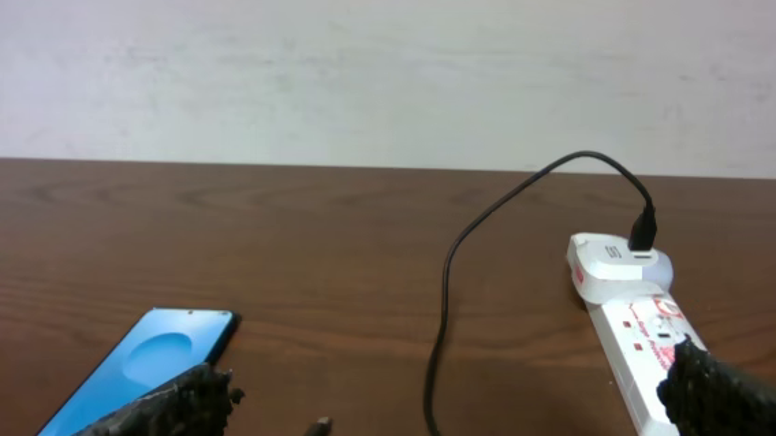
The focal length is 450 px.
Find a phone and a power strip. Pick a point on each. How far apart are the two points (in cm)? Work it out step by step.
Phone: at (178, 339), depth: about 31.9 cm
Power strip: at (623, 278), depth: about 32.6 cm
Offset across the image: about 32.8 cm
Depth offset = 32.6 - 31.9 = 0.7 cm
Distance = sqrt(offset across the image^2 + depth offset^2) = sqrt(32.8^2 + 0.7^2) = 32.8 cm
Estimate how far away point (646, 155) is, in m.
0.594
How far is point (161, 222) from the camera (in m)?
0.483
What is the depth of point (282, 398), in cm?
28.7
